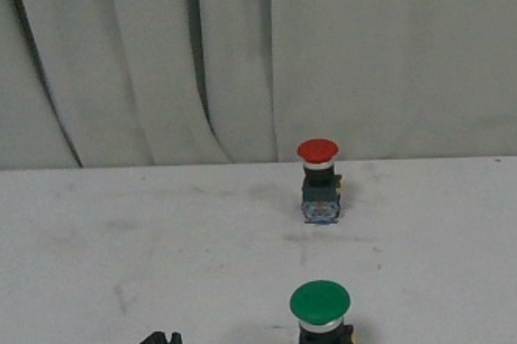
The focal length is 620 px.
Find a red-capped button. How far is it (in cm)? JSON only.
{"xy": [317, 149], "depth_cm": 57.4}
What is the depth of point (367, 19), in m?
0.60
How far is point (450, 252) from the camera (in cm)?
55.6
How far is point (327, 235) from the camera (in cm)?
58.2
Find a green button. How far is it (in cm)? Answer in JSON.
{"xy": [317, 304], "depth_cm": 38.7}
